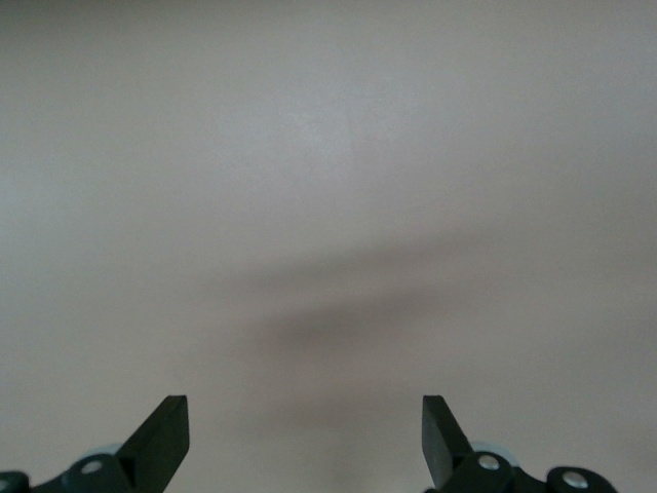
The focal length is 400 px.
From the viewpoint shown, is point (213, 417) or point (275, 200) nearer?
point (275, 200)

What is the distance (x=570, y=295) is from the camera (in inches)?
21.95

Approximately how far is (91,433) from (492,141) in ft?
2.384

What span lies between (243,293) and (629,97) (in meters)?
0.575

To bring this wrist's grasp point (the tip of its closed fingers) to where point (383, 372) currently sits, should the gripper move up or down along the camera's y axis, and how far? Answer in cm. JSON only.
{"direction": "down", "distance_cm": 11.5}

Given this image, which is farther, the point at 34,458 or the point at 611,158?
the point at 34,458

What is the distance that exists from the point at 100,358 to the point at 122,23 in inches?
18.33

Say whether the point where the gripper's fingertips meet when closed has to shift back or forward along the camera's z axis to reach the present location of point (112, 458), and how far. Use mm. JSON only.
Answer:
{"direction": "back", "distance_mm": 60}

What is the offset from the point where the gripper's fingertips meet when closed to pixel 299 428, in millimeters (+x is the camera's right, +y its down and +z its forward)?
(-39, 207, 436)

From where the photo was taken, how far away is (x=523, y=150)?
525mm

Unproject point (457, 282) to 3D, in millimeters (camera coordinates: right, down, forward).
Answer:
(176, 45, 557)

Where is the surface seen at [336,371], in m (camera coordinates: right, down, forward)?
(0.007, 0.176, 0.583)

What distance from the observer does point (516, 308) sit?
1.845 ft

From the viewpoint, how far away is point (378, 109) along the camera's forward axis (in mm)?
519

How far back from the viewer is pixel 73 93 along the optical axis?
0.521 meters

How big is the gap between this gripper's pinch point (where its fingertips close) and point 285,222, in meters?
0.399

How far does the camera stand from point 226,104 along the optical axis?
0.520 meters

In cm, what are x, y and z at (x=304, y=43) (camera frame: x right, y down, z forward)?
(-3.5, -26.5, 50.6)

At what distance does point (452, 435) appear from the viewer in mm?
117

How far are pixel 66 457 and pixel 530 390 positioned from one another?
71.7cm

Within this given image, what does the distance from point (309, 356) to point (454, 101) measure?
40.4cm

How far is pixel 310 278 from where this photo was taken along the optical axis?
56.0cm

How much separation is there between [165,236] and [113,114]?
0.174 metres

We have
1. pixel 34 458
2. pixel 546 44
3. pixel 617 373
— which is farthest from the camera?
pixel 34 458

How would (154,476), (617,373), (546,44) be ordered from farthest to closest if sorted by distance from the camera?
(617,373) → (546,44) → (154,476)

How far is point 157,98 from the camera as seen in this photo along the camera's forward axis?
0.520 metres

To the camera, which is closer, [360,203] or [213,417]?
[360,203]
